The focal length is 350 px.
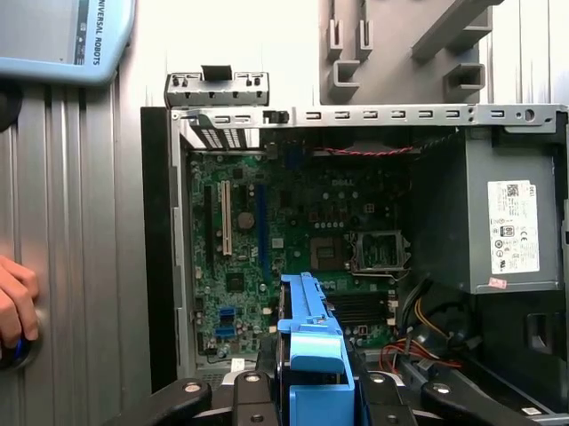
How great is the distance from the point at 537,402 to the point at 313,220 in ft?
0.92

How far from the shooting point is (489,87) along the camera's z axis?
17.99 inches

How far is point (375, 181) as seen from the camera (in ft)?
1.40

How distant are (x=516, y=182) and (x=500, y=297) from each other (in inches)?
6.58

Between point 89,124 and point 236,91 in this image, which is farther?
point 89,124

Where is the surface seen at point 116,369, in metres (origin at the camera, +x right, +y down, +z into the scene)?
(-0.207, 0.187, 0.428)

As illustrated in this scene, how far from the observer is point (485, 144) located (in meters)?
0.29

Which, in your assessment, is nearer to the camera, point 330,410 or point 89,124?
point 330,410

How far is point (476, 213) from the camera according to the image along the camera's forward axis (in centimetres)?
29.2

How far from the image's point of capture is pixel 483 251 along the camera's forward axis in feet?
0.96

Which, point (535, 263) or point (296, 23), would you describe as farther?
point (296, 23)

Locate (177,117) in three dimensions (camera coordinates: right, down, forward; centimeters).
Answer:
(-8.1, -7.6, 26.5)

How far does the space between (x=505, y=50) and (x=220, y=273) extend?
18.42 inches

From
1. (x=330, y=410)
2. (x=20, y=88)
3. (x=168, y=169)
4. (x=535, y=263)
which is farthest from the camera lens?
(x=20, y=88)

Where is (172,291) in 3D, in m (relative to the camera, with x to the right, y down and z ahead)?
(-0.084, 0.055, 0.262)

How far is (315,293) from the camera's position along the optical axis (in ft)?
0.65

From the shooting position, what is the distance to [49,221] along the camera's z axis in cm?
42.2

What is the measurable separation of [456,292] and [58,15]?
1.892ft

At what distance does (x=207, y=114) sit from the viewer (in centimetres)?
26.0

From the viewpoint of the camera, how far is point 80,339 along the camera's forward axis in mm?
426

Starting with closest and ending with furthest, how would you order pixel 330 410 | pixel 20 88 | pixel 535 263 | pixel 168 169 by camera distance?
pixel 330 410, pixel 168 169, pixel 535 263, pixel 20 88

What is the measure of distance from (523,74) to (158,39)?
0.47m

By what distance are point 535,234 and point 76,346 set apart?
505mm
